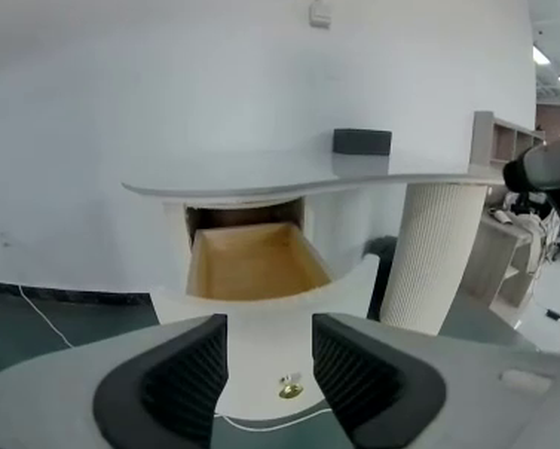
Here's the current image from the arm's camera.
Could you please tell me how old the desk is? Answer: The photo can't tell me that.
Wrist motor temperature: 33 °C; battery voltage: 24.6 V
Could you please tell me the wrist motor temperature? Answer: 33 °C
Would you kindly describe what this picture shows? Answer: A gripper with black fingers faces a pale, curved desk with an open, empty wooden drawer, and a dark grey block sits on the desktop against a white wall.
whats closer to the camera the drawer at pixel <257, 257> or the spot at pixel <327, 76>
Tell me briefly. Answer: The drawer at pixel <257, 257>, I think.
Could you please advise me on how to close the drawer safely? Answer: Push its front gently and evenly until it shuts, keeping fingers clear of the edges.
